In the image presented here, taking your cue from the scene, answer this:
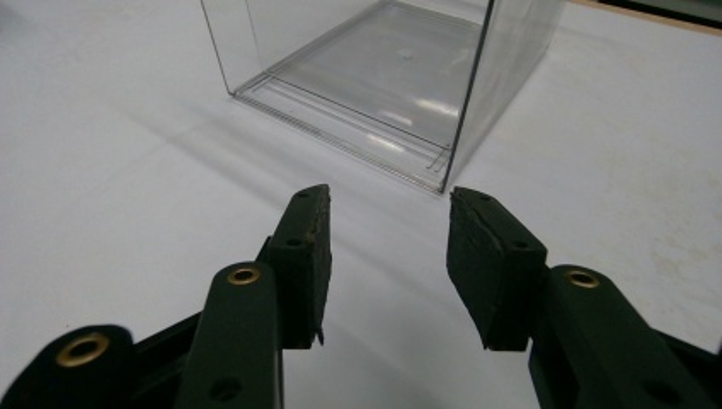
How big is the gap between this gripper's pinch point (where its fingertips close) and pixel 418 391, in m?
0.07

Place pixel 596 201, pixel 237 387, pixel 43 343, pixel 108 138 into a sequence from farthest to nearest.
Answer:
pixel 108 138 → pixel 596 201 → pixel 43 343 → pixel 237 387

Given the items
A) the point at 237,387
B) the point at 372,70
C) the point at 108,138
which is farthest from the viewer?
the point at 372,70

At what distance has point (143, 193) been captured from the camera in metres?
0.19

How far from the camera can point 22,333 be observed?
5.67 inches

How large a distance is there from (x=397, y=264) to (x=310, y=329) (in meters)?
0.09

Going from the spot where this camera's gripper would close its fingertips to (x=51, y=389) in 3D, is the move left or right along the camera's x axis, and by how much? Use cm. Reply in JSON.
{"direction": "left", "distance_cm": 5.0}

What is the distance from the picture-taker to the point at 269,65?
0.26 meters

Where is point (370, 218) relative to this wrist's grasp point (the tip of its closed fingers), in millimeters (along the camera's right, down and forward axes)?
(-4, 1, 70)

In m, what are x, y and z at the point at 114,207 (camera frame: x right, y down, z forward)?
(-0.124, 0.001, 0.185)

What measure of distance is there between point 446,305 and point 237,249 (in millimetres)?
96

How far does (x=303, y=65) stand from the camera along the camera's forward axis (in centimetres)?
27.3

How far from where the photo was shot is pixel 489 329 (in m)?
0.08

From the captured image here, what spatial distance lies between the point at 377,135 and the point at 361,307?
11.0 centimetres

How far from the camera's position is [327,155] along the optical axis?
0.694 feet

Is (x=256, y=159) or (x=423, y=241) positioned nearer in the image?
(x=423, y=241)

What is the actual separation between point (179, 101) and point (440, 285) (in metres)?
0.20

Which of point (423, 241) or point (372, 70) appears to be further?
point (372, 70)

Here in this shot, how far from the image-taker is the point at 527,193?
0.19 m

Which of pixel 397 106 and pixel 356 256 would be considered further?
pixel 397 106

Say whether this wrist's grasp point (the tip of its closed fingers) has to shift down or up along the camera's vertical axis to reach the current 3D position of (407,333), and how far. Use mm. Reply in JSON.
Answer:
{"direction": "down", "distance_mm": 44}

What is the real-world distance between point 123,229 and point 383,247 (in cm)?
12.5

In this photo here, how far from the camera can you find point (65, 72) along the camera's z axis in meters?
0.27

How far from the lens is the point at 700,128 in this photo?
0.758ft

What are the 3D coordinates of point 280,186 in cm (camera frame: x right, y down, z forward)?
(-4.2, -0.9, 19.6)

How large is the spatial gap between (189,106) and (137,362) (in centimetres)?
21.4

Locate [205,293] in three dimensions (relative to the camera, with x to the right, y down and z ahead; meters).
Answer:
(-0.065, 0.038, 0.155)
